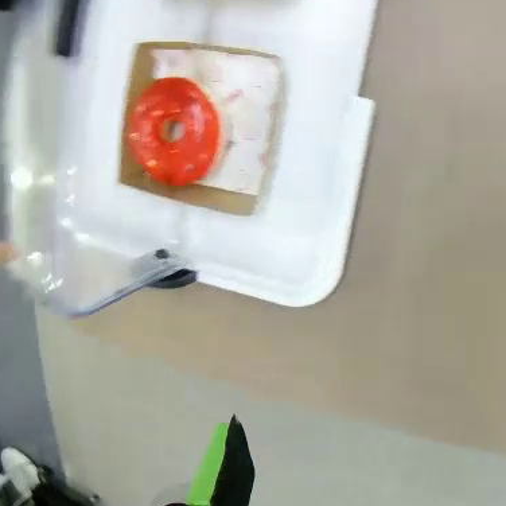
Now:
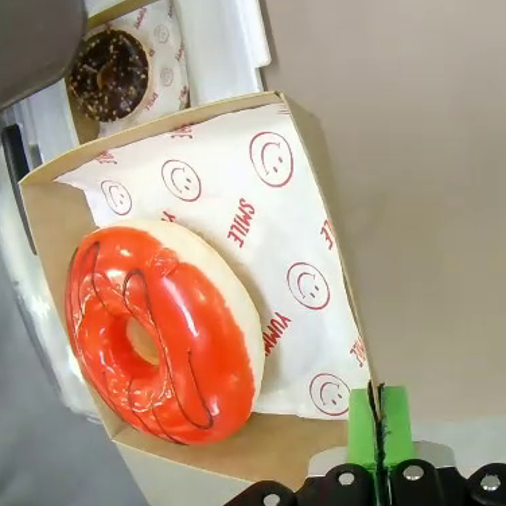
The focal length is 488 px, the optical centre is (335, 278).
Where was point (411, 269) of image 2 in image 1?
[454, 260]
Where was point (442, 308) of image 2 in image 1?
[469, 314]
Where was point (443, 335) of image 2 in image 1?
[458, 344]
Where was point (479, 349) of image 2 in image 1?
[489, 372]
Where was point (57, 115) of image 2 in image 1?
out of view
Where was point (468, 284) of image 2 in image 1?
out of view
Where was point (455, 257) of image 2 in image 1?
out of view
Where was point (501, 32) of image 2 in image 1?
out of view
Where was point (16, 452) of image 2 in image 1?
out of view
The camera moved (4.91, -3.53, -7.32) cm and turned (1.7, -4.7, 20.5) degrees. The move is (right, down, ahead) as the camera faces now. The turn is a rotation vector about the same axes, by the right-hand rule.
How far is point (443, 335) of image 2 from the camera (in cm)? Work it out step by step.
Same point in image 1: (458, 344)
Lens distortion: small
Without the rotation = (458, 344) rotated by (-1.7, 4.7, -20.5) degrees = (520, 304)
Parallax in x = 520 − 443 = 77 px
Pixels from centre = 520 − 335 = 185 px
Depth = (focal length × move right − pixels from centre × move ahead) / parallax = (488 × 4.91 − 185 × (-7.32)) / 77 = (2396.08 − (-1354.2)) / 77 = 3750.28 / 77 = 48.7 cm
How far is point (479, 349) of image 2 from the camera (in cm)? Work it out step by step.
Same point in image 1: (489, 372)
Lens distortion: too large to triangulate
Depth ≈ 47.9 cm
